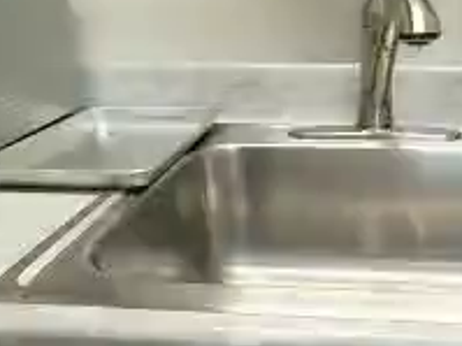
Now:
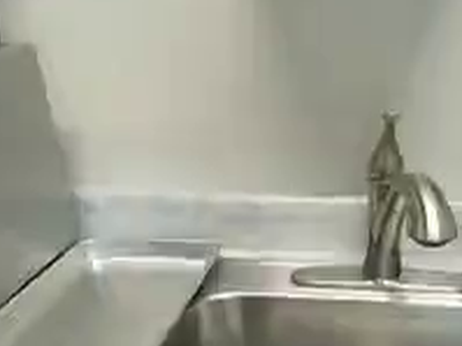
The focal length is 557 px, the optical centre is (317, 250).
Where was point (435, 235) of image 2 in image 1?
[420, 30]
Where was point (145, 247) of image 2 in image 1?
[148, 112]
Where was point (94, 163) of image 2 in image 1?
[100, 38]
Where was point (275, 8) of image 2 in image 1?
out of view
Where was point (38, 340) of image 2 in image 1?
[52, 167]
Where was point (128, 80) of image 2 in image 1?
out of view
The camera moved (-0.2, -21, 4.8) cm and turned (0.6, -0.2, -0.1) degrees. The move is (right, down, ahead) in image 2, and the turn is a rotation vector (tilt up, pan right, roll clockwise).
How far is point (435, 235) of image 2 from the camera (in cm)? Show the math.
Same point in image 1: (420, 30)
Lens distortion: small
With the camera's turn undone = (420, 30) rotated by (-0.6, 0.2, 0.1) degrees = (422, 37)
Disparity in y = 37 - 235 = -198 px
Pixels from centre = 37 - 250 = -213 px
Depth = (focal length · move down - pixels from centre · move ahead) / disparity = (557 · (-21) - (-213) · 4.8) / (-198) = (-11697 - (-1022.4)) / (-198) = -10674.6 / (-198) = 53.9 cm
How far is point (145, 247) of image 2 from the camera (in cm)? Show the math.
Same point in image 1: (148, 112)
Lens distortion: small
With the camera's turn undone = (148, 112) rotated by (-0.6, 0.2, 0.1) degrees = (151, 118)
Disparity in y = 118 - 247 = -129 px
Pixels from centre = 118 - 250 = -132 px
Depth = (focal length · move down - pixels from centre · move ahead) / disparity = (557 · (-21) - (-132) · 4.8) / (-129) = (-11697 - (-633.6)) / (-129) = -11063.4 / (-129) = 85.8 cm
